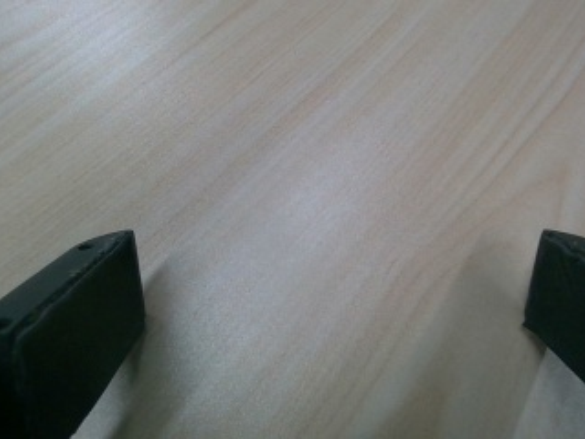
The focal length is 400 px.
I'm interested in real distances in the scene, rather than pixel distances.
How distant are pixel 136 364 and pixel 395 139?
9.5cm

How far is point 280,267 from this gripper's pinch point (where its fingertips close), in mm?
17

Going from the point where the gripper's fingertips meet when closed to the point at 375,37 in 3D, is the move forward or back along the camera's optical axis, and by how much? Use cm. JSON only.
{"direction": "forward", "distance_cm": 3.0}

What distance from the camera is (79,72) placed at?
0.135 m

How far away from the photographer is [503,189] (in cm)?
11.4

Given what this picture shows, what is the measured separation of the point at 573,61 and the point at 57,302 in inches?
6.69

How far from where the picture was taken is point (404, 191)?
11.4 cm

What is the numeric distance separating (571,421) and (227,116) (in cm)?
12.0

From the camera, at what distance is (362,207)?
0.365ft

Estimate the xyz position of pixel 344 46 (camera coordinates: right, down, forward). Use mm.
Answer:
(19, -61, 141)

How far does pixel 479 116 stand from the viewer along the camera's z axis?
0.414 ft

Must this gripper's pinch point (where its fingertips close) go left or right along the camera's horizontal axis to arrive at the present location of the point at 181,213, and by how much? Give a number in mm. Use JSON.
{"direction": "left", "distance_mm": 41}

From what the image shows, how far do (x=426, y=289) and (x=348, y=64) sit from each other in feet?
0.267

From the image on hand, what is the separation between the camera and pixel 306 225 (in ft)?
0.357

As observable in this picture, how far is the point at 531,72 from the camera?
0.135 m

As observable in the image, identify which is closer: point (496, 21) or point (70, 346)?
point (70, 346)

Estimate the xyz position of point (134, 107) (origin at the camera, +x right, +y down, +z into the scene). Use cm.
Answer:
(-5.1, -3.6, 12.8)

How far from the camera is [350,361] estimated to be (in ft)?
0.305

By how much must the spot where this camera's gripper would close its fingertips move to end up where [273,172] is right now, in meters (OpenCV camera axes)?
(-0.016, -0.021, 0.003)

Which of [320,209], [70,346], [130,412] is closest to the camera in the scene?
[70,346]

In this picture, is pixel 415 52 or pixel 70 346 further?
pixel 415 52

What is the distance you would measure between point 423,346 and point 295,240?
4.1cm

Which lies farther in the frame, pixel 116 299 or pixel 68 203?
pixel 68 203

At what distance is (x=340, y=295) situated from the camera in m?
0.100

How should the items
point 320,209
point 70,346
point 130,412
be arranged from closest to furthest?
point 70,346 < point 130,412 < point 320,209

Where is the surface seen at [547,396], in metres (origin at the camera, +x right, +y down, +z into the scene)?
(0.058, 0.040, 0.089)

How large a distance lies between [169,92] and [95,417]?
0.096m
